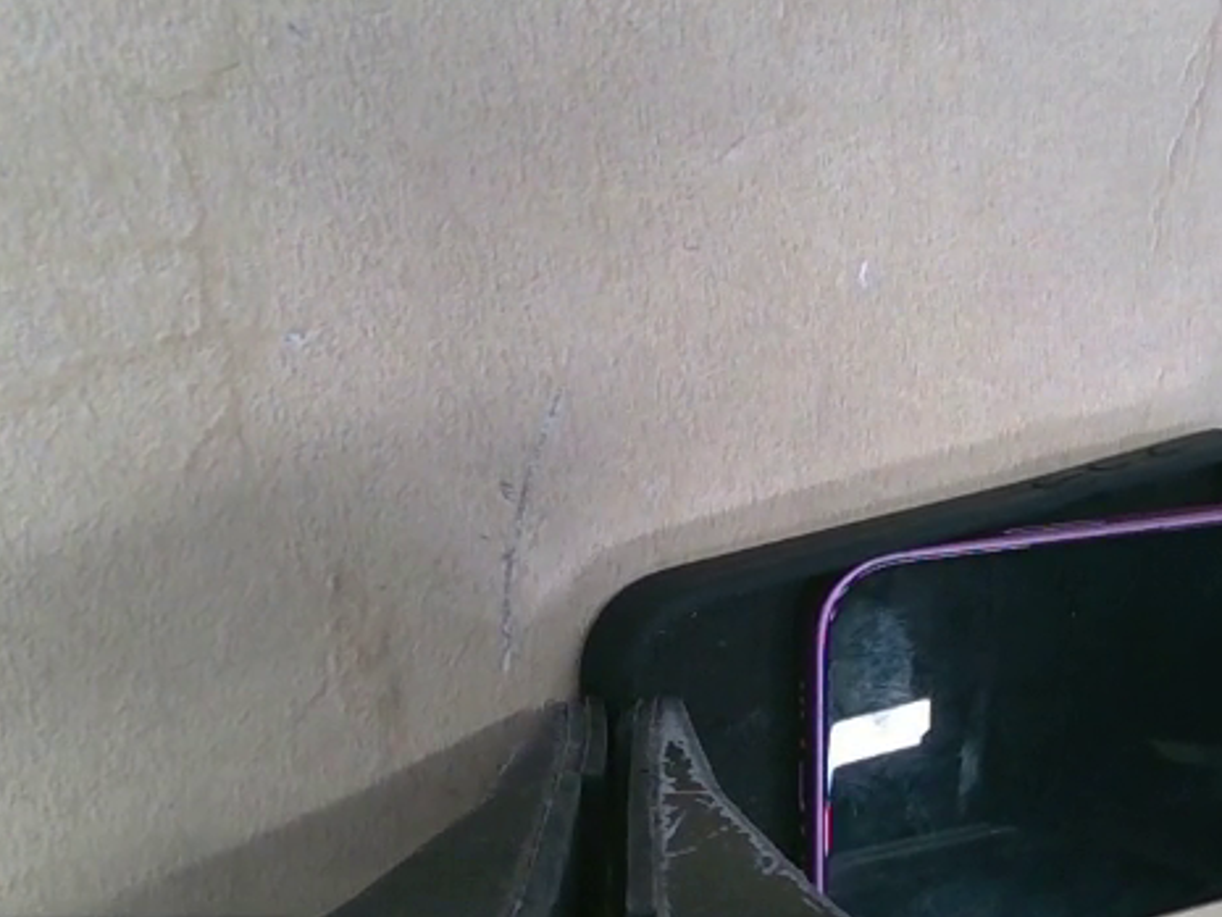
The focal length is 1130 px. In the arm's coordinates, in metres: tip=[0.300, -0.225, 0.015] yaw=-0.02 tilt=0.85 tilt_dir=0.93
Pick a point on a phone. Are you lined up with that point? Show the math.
Phone: pixel (1154, 708)
Going straight down, the gripper lands at: (595, 709)
Offset right in the image ~ 0.088 m
Offset up in the image ~ -0.008 m
Image right, in the arm's axes = (cos(yaw), sin(yaw)) = (cos(-0.02), sin(-0.02)) = (1.000, -0.020)
Image up, in the arm's axes = (-sin(yaw), cos(yaw)) = (0.020, 1.000)
Move = offset right * image right + offset up * image up = 0.088 * (1.000, -0.020) + (-0.008) * (0.020, 1.000) = (0.088, -0.010) m
Target = tip + move = (0.300, -0.225) + (0.088, -0.010) = (0.388, -0.235) m
Length of the move = sqrt(0.088**2 + (-0.010)**2) = 0.089 m
Lined up (within 0.02 m)? 0.089 >= 0.02, so no
